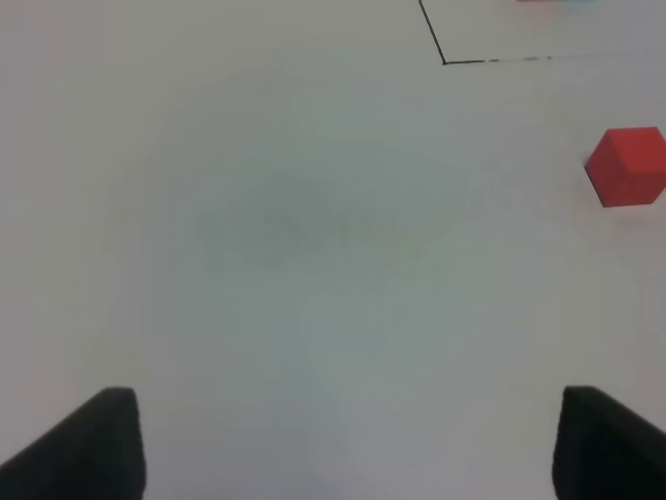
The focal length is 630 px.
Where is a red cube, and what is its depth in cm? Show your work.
Location: (625, 167)
Endpoints: (624, 128), (627, 204)
Apparent size = sqrt((627 - 624)**2 + (204 - 128)**2) = 76 px
Actual size ~ 5.3 cm
Depth = focal length * actual size / apparent size = 630 * 5.3 / 76 = 43.9 cm
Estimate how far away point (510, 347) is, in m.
0.39
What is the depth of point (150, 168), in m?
0.45
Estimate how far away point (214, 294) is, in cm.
39.3
